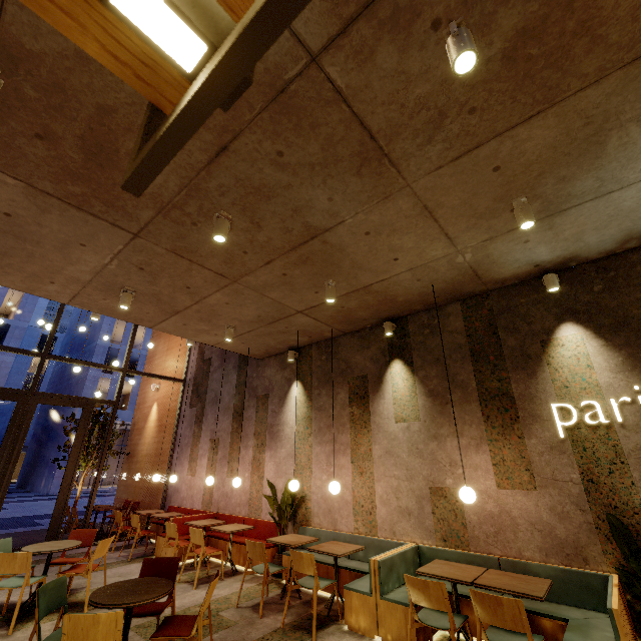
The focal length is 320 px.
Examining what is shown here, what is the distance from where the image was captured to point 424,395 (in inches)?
222

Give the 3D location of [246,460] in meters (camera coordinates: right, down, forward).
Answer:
(-1.85, 3.52, 8.07)

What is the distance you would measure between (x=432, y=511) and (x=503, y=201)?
14.9 feet

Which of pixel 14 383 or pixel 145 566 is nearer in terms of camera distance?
pixel 145 566

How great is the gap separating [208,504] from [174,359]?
5.89 metres

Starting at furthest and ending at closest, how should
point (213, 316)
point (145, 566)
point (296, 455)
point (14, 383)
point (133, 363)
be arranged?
point (14, 383) → point (133, 363) → point (296, 455) → point (213, 316) → point (145, 566)

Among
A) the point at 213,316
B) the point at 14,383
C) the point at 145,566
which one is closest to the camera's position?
the point at 145,566

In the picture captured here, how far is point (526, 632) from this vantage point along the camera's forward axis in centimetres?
276

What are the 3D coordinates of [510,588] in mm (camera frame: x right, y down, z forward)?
(1943, 2743, 3281)

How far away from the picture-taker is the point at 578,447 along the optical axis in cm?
412

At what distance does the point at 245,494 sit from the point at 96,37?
343 inches

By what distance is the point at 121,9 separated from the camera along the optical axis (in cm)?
35

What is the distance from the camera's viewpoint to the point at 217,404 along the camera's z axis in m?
9.65

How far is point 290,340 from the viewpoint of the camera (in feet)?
24.8

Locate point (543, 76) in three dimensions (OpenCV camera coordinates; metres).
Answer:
(1.68, -1.84, 2.41)

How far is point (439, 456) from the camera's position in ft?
17.0

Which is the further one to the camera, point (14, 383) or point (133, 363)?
point (14, 383)

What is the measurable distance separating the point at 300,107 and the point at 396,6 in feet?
2.96

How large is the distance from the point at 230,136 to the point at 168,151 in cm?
281

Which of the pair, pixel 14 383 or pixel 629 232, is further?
pixel 14 383

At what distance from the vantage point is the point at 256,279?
5.08 meters

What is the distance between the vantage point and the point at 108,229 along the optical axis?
3.98 metres

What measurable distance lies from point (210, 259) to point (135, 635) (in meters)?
4.87
